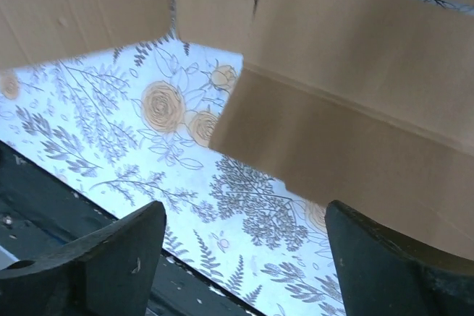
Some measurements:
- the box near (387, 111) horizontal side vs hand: right
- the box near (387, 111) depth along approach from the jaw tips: 63 mm
